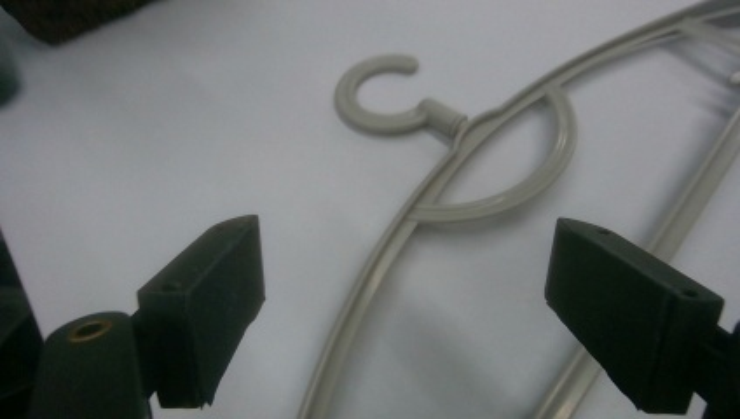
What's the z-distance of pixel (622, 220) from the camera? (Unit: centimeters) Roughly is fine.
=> Around 17 cm
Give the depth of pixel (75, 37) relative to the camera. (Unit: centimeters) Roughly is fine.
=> Around 26 cm
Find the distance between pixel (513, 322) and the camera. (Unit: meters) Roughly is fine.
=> Around 0.15 m
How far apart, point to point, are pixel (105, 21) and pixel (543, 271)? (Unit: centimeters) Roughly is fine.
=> Around 32 cm
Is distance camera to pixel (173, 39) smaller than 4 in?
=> No
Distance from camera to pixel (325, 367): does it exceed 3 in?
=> Yes
